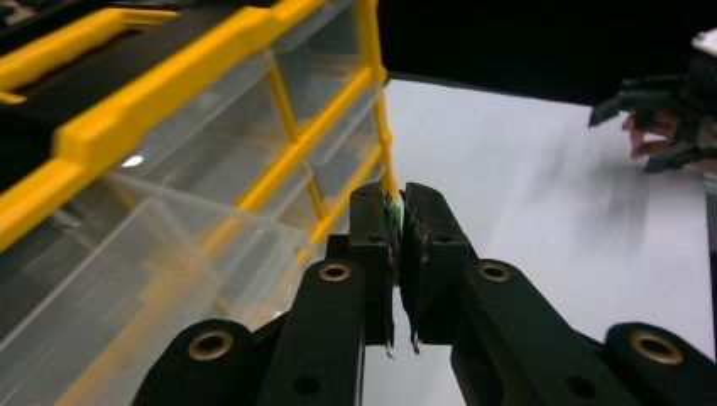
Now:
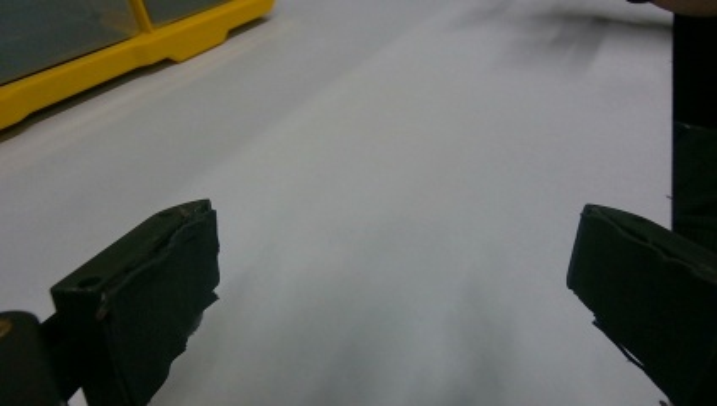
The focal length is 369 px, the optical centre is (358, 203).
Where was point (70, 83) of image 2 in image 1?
hidden
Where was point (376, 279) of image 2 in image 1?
out of view
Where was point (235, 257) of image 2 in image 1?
out of view
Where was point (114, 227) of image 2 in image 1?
out of view
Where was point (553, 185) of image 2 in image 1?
hidden
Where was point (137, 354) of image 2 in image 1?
on the gripper
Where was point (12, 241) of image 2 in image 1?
out of view
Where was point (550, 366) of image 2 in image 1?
out of view
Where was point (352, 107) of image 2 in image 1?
hidden
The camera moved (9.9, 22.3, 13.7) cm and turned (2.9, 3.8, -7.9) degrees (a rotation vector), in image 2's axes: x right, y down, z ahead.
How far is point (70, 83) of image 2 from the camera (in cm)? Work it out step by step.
Same point in image 1: hidden, so can't triangulate
Depth by eye ≈ 24.0 cm
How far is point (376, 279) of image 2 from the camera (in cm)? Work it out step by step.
Same point in image 1: out of view, so can't triangulate
Depth by eye ≈ 15.7 cm
